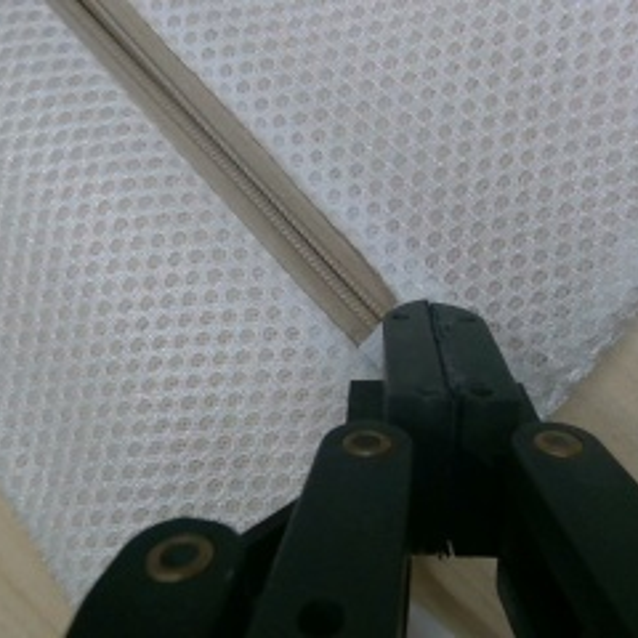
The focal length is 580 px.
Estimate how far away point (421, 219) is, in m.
0.11
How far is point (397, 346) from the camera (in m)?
0.08
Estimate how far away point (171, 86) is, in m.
0.12
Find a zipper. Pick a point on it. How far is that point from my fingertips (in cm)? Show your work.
Where the fingertips would meet: pixel (424, 352), depth ≈ 11.2 cm
Zipper: pixel (256, 200), depth ≈ 11.9 cm
Ahead = object depth - fingertip depth = 11.9 - 11.2 = 0.7 cm
Right of the fingertips ≈ -3.4 cm
Down from the fingertips ≈ -3.1 cm
Total distance = sqrt(ahead^2 + right^2 + down^2) = sqrt(0.7^2 + (-3.4)^2 + (-3.1)^2) = 4.7 cm
